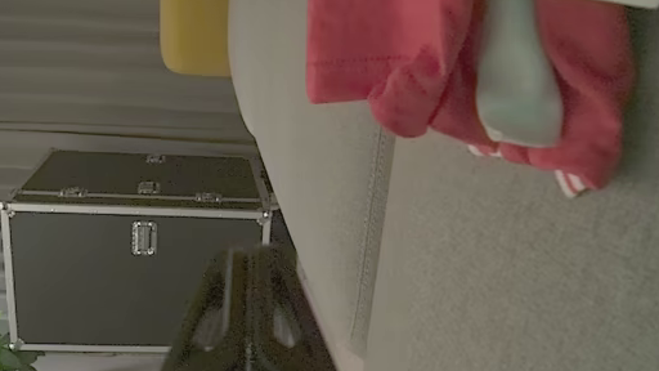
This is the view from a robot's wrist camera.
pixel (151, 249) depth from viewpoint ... 107 inches
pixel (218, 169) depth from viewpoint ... 131 inches
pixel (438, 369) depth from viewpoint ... 12 inches
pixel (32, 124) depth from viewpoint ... 140 inches
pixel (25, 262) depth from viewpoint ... 103 inches
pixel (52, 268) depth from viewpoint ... 105 inches
